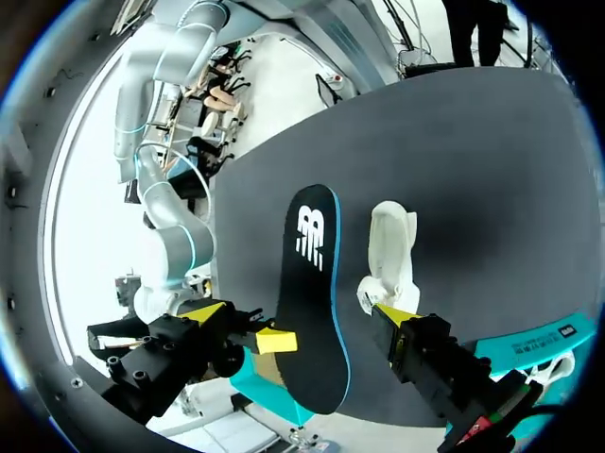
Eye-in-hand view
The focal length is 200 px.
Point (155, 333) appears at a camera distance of 60 mm.
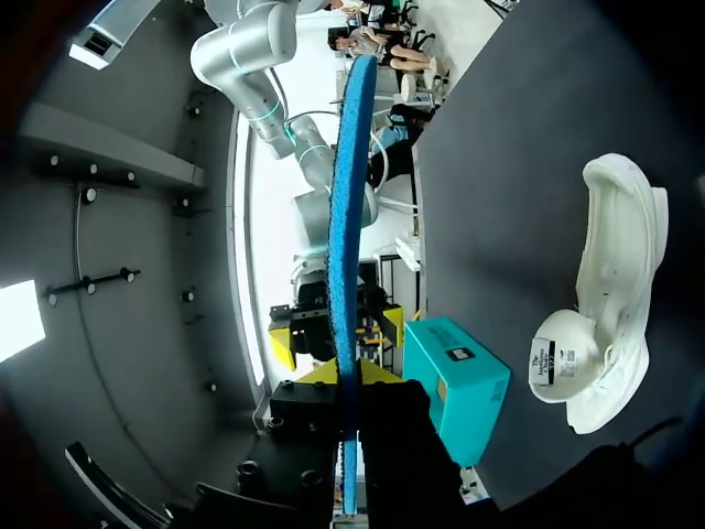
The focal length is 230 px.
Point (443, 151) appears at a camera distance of 601 mm.
